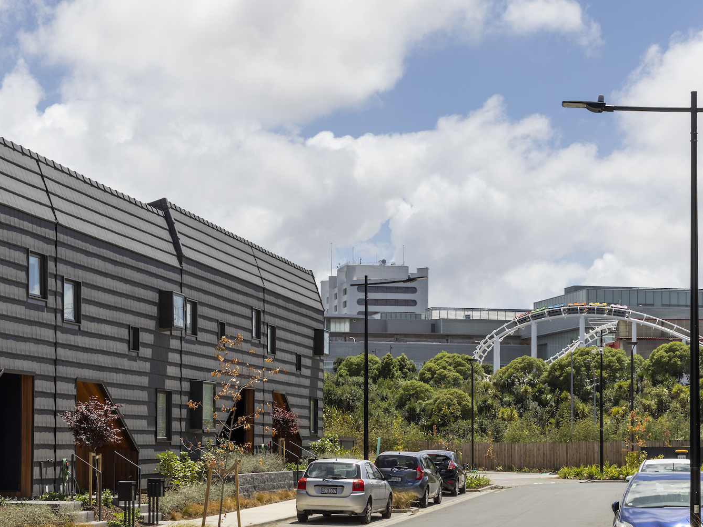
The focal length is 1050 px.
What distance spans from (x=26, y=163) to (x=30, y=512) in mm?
8896

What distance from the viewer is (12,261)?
903 inches

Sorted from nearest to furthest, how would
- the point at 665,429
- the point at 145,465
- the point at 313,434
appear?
1. the point at 145,465
2. the point at 313,434
3. the point at 665,429

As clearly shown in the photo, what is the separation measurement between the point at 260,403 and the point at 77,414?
1385cm

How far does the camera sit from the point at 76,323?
25.7m

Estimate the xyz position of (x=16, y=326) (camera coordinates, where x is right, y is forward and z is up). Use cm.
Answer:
(-741, 2296, -139)

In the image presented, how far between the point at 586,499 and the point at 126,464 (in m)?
15.9

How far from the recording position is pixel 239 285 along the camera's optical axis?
120 ft

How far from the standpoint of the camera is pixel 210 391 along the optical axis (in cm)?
3319

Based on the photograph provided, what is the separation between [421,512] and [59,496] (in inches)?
432

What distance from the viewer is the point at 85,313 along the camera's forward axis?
85.5ft

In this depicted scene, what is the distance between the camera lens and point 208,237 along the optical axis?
116ft

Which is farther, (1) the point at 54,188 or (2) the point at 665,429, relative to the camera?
(2) the point at 665,429

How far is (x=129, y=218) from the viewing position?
29.6 m

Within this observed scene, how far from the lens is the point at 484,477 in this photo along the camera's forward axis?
158 feet

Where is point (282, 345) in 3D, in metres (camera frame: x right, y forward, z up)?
(-2.68, 40.69, -3.19)

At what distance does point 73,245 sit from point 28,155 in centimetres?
244

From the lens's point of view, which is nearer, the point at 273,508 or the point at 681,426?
the point at 273,508

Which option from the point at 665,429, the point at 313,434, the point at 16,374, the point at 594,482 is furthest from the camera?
the point at 665,429

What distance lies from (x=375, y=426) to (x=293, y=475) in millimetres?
33443

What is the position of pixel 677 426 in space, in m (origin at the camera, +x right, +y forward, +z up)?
(20.17, 66.06, -10.14)

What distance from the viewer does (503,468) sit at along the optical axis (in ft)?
230

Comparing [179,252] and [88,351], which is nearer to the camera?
[88,351]
